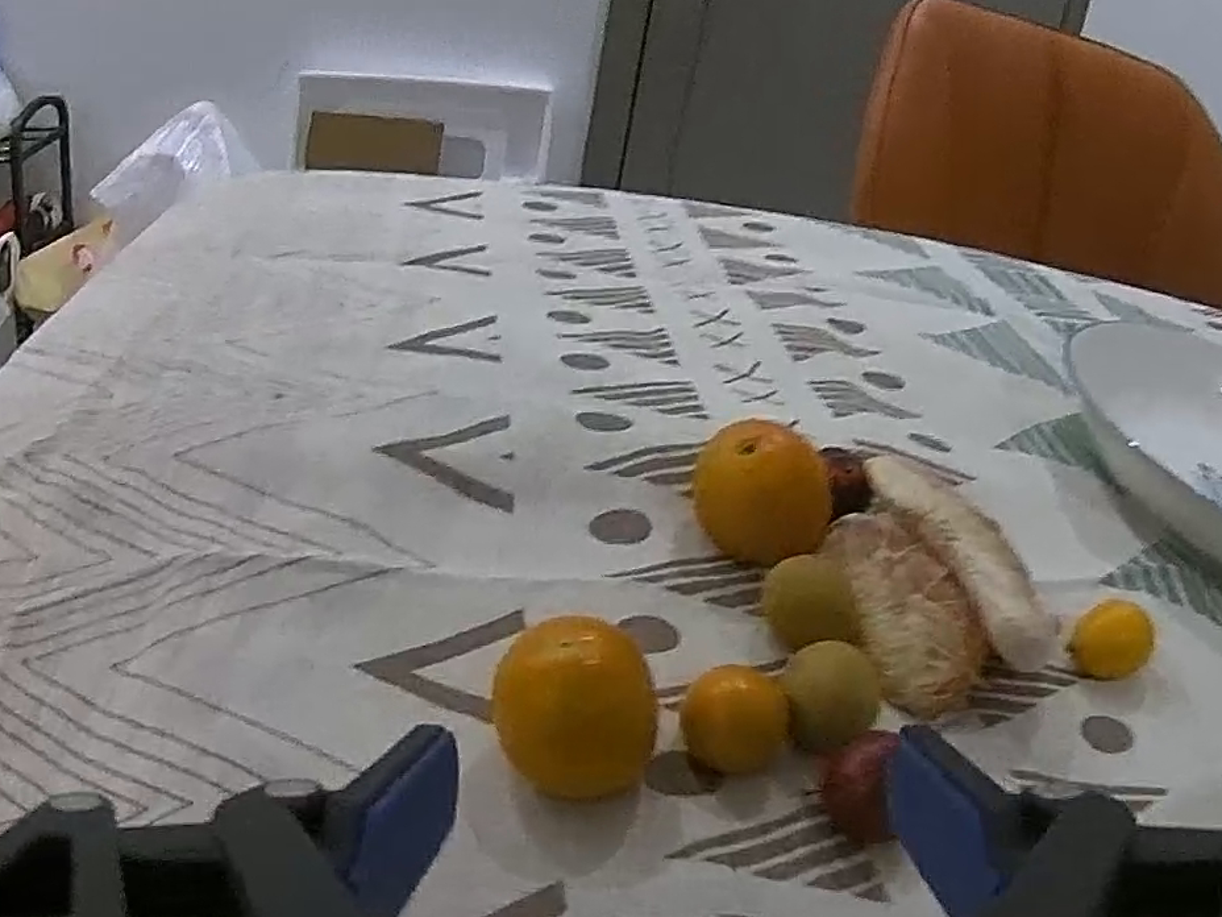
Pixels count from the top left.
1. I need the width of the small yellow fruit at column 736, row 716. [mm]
about 25 millimetres
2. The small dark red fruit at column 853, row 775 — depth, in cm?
about 21 centimetres
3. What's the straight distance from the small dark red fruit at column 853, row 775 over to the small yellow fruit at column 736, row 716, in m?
about 0.03 metres
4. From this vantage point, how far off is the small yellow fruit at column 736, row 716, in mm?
about 216 millimetres
